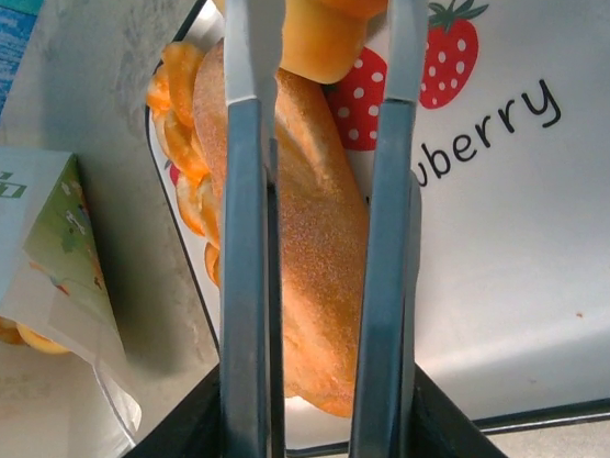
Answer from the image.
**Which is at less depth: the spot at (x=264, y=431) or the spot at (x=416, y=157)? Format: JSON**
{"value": "spot at (x=264, y=431)"}

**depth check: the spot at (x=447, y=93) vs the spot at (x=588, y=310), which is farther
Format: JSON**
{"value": "spot at (x=447, y=93)"}

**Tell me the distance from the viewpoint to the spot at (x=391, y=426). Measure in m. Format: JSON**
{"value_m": 0.07}

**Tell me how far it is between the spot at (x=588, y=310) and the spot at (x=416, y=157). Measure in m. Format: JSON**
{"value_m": 0.09}

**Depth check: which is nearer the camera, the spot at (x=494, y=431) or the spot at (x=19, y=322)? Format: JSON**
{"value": "spot at (x=494, y=431)"}

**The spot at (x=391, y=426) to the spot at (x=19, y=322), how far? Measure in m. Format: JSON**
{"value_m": 0.27}

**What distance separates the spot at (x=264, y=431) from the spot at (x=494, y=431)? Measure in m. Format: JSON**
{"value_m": 0.12}

